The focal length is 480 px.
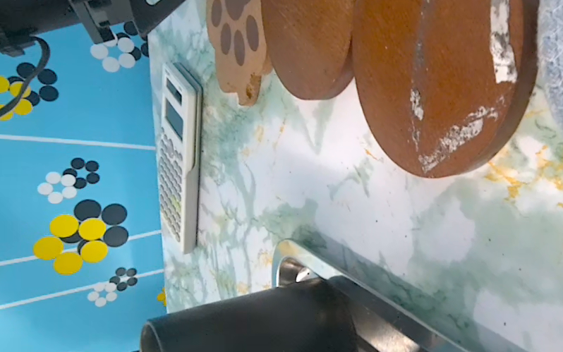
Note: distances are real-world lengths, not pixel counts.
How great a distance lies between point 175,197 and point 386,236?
0.341 metres

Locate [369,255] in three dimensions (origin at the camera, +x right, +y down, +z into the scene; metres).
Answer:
(0.050, 0.043, 0.272)

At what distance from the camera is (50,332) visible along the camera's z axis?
2.520 feet

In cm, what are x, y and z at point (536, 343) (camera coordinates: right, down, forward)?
(9.8, 6.3, 16.7)

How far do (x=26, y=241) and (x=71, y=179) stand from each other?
84mm

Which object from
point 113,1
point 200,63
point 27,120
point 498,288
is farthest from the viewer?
point 27,120

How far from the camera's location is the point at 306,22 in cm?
28.5

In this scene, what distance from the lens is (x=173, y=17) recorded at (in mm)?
553

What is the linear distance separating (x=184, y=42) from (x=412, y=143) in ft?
1.214

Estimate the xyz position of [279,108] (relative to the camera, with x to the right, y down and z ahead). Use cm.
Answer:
(0.3, -4.4, 35.6)

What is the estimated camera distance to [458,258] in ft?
0.670

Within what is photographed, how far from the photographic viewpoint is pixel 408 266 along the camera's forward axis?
238 millimetres

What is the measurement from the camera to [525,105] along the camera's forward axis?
159 millimetres

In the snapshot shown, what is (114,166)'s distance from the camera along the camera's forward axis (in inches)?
29.66

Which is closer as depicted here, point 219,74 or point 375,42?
point 375,42

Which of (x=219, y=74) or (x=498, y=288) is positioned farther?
(x=219, y=74)

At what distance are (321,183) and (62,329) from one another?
0.574 meters

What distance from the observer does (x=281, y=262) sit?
13.87 inches

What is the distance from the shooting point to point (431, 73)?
0.192 meters

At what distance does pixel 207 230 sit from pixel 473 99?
396 mm

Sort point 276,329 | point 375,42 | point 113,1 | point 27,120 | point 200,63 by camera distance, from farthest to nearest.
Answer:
point 27,120 → point 200,63 → point 113,1 → point 276,329 → point 375,42

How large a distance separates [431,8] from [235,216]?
11.94 inches

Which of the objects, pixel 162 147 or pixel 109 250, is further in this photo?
pixel 109 250
